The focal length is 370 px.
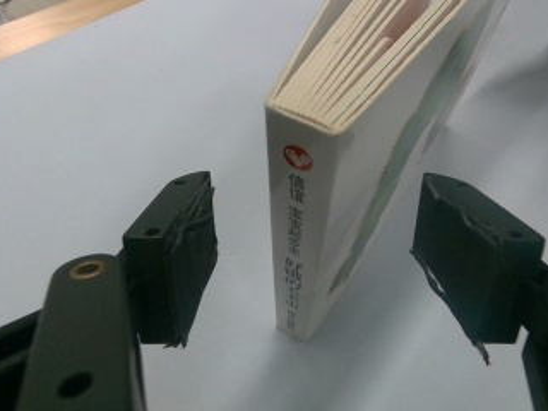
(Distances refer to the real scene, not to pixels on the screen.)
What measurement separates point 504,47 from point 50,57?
37.4cm

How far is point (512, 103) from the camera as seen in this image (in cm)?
26.0

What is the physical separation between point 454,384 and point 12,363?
158 mm

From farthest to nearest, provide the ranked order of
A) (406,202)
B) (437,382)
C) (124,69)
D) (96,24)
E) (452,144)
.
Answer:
(96,24)
(124,69)
(452,144)
(406,202)
(437,382)

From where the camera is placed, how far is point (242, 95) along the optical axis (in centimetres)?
26.9

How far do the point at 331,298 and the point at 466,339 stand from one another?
6.8 centimetres

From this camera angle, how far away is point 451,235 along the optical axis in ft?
0.27

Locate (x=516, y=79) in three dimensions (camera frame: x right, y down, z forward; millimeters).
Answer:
(189, -98, 277)

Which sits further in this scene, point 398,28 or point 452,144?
point 452,144

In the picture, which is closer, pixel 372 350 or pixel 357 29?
pixel 357 29

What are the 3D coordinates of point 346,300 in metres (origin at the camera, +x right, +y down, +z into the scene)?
(0.035, 0.046, 0.177)

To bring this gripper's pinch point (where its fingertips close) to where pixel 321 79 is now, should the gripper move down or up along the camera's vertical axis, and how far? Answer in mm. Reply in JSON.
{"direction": "up", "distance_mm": 32}

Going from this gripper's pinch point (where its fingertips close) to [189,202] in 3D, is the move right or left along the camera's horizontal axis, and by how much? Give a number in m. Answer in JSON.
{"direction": "left", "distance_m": 0.035}

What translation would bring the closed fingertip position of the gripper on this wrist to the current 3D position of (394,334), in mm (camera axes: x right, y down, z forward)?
(39, 53, 55)

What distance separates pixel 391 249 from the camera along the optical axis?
193 millimetres

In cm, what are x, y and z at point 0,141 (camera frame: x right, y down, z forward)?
(-17.6, -4.1, 24.6)

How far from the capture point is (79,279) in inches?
2.77

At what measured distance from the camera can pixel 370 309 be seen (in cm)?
17.4

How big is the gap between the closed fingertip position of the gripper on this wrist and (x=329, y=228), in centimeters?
2.4

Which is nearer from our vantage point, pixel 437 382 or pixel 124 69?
pixel 437 382

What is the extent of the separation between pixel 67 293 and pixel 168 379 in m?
0.11

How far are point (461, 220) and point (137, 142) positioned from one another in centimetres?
21.3

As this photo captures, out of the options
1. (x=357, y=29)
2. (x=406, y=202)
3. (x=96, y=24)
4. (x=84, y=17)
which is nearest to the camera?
(x=357, y=29)

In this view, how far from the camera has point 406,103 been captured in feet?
0.32

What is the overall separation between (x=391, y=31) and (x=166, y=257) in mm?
73

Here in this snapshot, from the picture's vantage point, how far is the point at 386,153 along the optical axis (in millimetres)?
103

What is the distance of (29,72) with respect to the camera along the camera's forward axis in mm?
289
